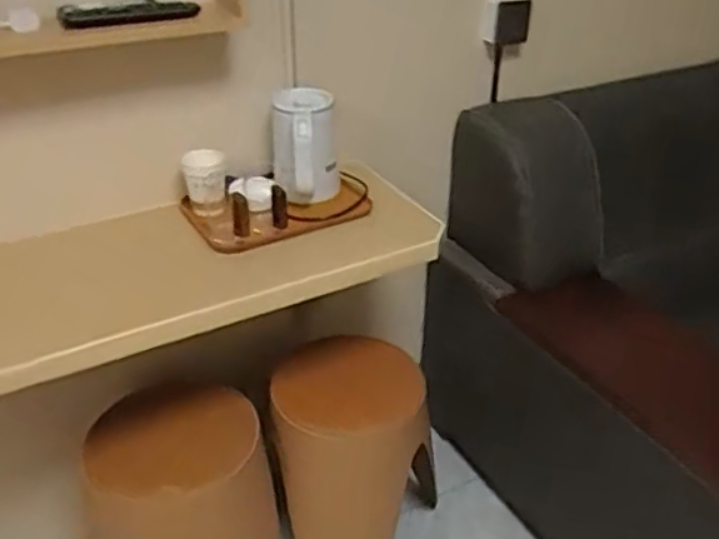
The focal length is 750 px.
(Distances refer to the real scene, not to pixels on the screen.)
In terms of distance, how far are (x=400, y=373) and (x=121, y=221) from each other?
0.574 metres

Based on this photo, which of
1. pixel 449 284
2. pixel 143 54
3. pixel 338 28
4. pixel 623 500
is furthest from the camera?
pixel 338 28

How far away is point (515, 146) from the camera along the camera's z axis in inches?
58.37

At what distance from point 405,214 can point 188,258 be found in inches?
15.21

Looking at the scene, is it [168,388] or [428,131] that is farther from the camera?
[428,131]

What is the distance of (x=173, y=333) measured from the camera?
3.650ft

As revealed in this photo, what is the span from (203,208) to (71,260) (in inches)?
9.00

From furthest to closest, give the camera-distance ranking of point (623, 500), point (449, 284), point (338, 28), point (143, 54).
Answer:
point (338, 28) > point (449, 284) > point (623, 500) > point (143, 54)

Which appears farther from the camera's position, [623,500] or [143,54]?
[623,500]

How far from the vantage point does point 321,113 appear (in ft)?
4.151

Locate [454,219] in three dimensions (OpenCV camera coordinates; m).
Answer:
(0.220, -0.116, 1.718)

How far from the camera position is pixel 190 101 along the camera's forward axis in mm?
1272

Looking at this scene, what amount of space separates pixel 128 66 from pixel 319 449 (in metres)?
0.734

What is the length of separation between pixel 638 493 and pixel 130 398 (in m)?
0.920

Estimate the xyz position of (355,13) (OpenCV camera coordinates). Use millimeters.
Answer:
(-8, -596, 1727)

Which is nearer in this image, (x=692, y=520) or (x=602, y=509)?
(x=692, y=520)

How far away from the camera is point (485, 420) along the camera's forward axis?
162.2 centimetres

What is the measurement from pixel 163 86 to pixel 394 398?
0.682 metres

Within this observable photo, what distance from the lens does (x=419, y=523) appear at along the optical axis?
1.665m

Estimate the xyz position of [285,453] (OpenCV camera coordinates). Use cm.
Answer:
(-13.4, 33.5, 138.1)

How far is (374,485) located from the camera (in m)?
1.338

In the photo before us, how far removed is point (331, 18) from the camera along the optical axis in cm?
176.8

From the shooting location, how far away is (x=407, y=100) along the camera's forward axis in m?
1.774
